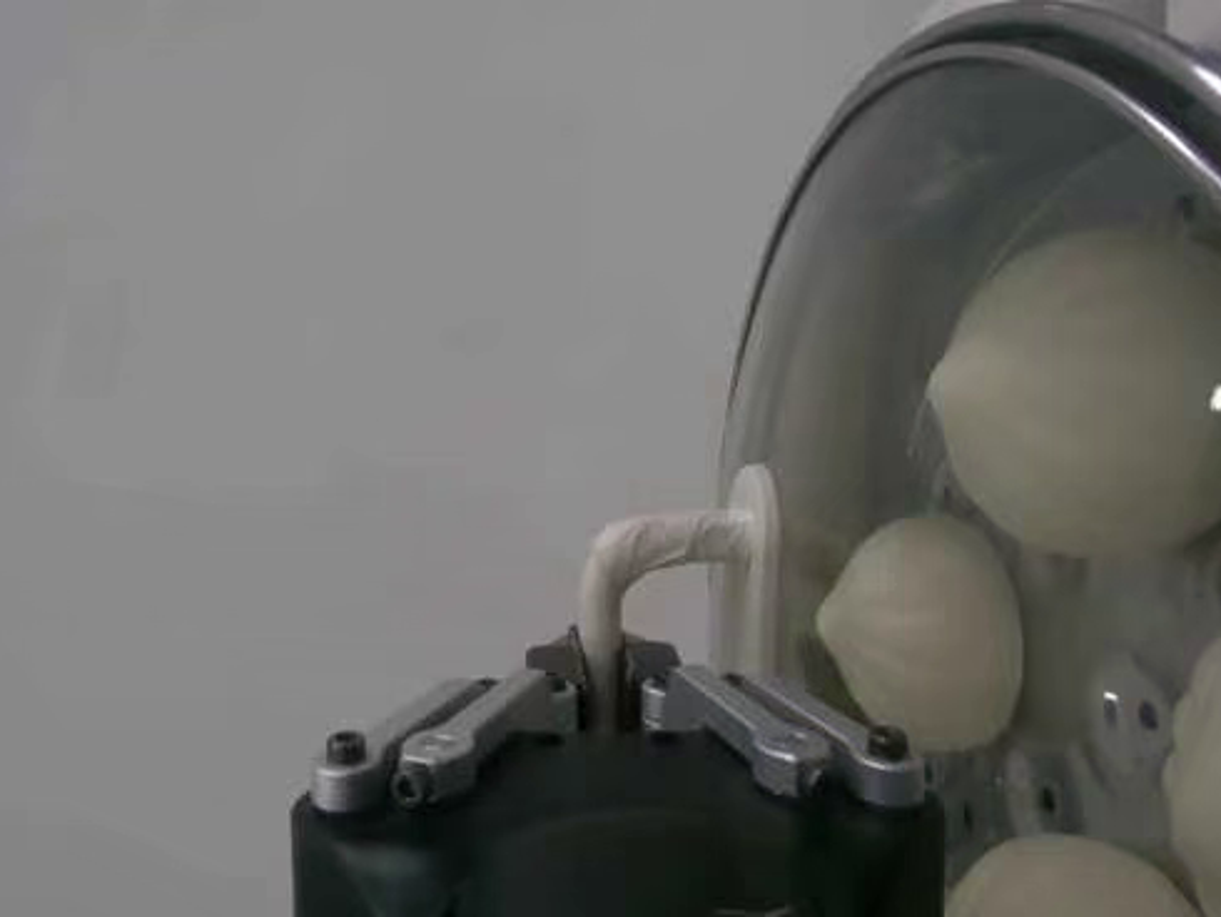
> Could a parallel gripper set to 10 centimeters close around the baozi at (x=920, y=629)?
Yes.
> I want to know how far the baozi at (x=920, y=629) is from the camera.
23.8 centimeters.
